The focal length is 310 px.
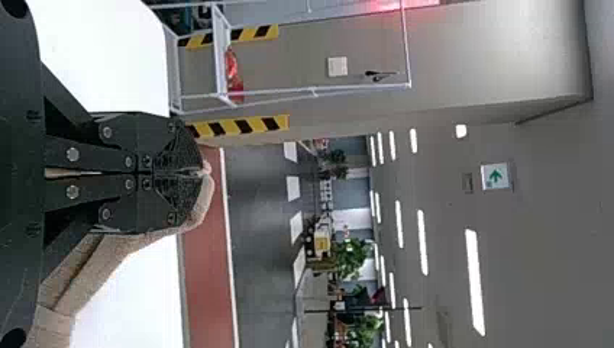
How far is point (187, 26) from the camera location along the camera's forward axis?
2191mm

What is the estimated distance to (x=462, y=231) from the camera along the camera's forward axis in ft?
13.623

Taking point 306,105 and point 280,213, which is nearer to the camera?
point 306,105

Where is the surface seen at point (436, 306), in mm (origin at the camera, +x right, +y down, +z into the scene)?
(2322, 2403, 5589)

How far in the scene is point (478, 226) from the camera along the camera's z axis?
363.7 cm

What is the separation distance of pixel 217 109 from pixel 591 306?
278.8 cm

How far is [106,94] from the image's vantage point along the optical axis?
438 mm

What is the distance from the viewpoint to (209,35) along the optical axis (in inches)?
84.30

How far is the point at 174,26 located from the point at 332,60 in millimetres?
1149

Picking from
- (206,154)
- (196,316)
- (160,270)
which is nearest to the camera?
(160,270)

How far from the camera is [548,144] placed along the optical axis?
2319mm

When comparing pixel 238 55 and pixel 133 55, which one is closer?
pixel 133 55

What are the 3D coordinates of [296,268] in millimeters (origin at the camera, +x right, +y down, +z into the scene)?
(-242, 2119, 6904)

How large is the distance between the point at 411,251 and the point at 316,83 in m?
6.186

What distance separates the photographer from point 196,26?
2195mm

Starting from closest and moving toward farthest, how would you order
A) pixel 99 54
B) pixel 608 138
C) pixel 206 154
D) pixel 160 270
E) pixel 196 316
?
1. pixel 99 54
2. pixel 160 270
3. pixel 608 138
4. pixel 196 316
5. pixel 206 154

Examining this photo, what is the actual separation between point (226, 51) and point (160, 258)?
1.638 metres

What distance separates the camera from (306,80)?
2.070 meters

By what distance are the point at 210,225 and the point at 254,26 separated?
1634mm

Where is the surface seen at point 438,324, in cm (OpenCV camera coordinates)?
(229.5, 265.4, 545.7)

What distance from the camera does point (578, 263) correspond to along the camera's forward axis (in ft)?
6.961

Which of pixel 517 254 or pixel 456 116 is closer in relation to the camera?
pixel 456 116

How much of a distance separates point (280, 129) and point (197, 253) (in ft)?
3.822
